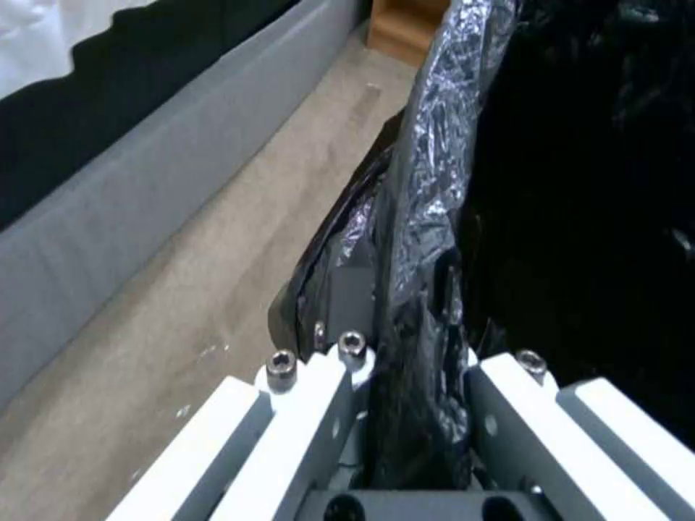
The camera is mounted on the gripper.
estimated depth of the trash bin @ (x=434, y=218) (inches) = 3.7
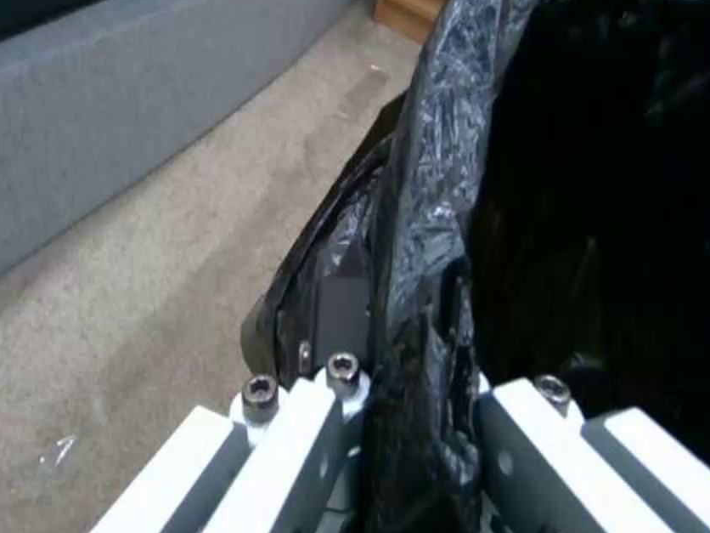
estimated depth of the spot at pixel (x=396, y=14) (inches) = 41.9
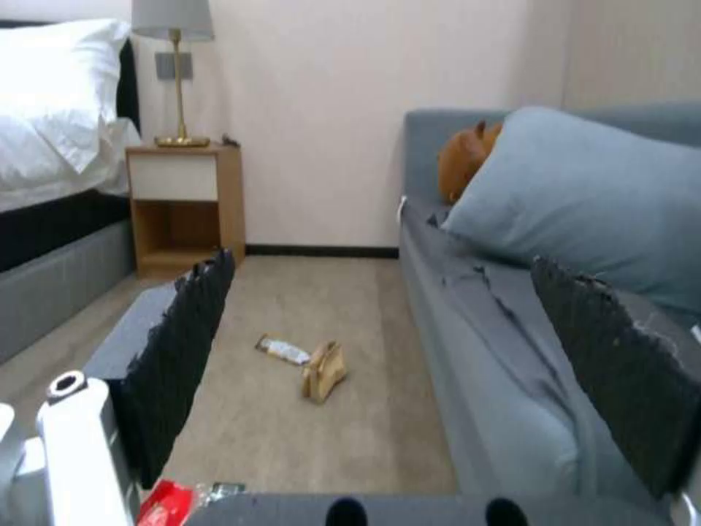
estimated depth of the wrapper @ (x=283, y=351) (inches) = 44.1
